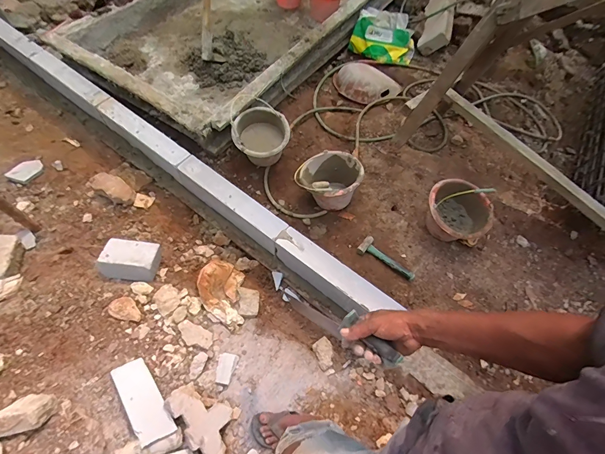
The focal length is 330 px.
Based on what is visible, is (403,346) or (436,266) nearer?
(403,346)

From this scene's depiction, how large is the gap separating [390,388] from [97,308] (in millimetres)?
1213

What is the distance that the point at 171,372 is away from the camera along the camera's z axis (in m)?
1.16

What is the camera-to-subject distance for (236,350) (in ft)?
4.14

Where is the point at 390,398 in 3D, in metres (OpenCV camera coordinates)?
(0.362, 0.706, 1.343)

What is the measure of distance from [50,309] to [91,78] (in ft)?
5.34

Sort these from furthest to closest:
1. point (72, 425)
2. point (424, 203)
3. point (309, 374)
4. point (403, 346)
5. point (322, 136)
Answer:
point (322, 136), point (424, 203), point (309, 374), point (72, 425), point (403, 346)

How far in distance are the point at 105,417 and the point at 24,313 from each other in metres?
0.46

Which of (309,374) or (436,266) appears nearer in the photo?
(309,374)

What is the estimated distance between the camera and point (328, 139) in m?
2.02

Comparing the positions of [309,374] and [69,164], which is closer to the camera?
[309,374]

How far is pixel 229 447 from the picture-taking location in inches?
42.71

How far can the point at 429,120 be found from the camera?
7.099 ft

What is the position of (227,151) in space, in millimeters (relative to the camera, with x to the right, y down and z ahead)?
(-438, -440, 1901)

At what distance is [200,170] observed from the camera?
159.1 cm

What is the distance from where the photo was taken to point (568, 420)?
0.756 feet

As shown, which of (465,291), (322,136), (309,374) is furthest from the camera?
(322,136)

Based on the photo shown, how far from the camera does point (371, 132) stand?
211.6cm

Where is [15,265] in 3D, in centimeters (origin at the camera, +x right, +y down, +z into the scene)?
(-120.1, 16.1, 136.9)

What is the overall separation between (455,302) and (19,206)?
2178 millimetres

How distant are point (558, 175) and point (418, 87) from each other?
1.27 metres

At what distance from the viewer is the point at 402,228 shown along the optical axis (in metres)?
1.70

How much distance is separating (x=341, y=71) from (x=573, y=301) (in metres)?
2.09
